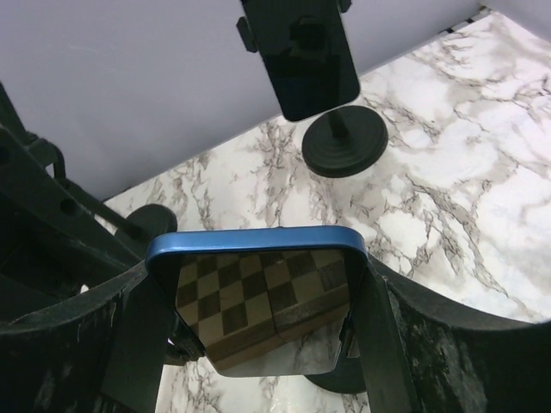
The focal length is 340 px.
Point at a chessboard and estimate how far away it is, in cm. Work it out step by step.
Position in the image: (247, 303)
Edges: (179, 313), (349, 306)
Span in pixels = sqrt((349 - 179)**2 + (313 - 306)**2) = 170 px
True span ~ 6.6 cm
Distance = focal length * true span / span in pixels = 340 * 6.6 / 170 = 13.2 cm
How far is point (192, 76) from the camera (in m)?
0.507
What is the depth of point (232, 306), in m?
0.129
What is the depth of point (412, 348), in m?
0.075
